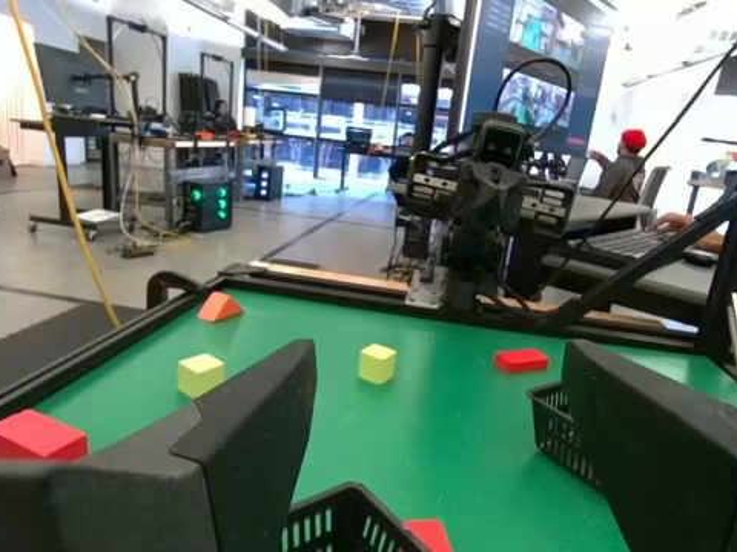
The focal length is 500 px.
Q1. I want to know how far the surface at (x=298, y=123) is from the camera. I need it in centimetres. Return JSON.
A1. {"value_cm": 532.1}

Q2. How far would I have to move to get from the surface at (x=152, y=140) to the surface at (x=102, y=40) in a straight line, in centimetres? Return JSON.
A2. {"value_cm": 144.3}

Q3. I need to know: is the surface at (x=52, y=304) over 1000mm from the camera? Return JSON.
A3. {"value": true}

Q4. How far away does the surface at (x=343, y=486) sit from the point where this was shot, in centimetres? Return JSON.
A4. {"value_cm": 29.2}

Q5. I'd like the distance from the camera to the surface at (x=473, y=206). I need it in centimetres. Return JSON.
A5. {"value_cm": 50.5}

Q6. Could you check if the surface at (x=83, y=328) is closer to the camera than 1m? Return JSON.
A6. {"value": false}

